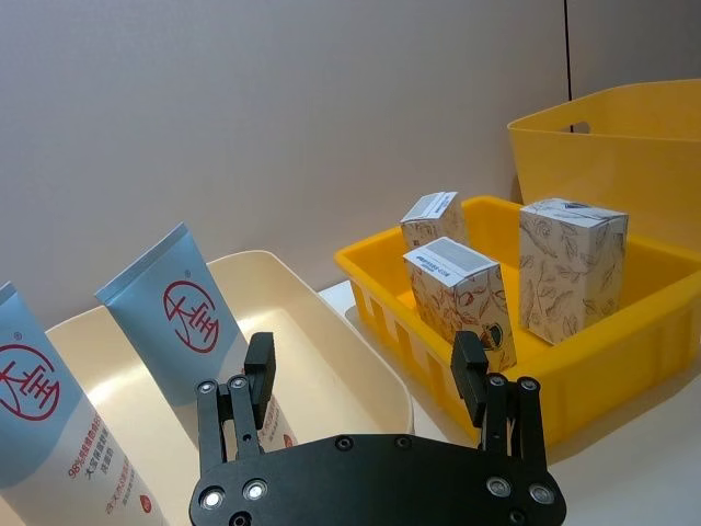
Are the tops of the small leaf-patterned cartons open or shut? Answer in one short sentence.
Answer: The tops of the cartons are shut.
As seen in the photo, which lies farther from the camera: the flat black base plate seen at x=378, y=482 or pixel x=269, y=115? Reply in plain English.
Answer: I think pixel x=269, y=115.
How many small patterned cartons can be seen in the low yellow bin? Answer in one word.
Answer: Three
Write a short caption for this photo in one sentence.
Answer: A black gripper faces a cream bin holding blue and white tubes and a yellow bin holding patterned cartons.
